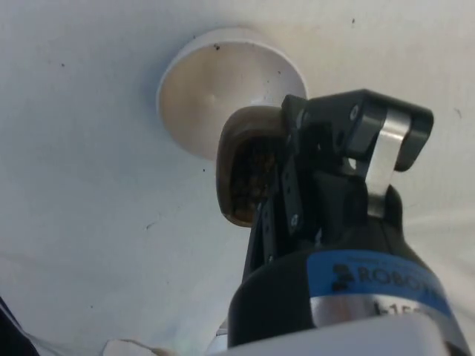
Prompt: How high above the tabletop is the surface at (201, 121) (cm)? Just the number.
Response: 2.6

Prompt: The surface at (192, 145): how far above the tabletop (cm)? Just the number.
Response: 5.2

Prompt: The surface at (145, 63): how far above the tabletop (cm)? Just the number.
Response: 0.0

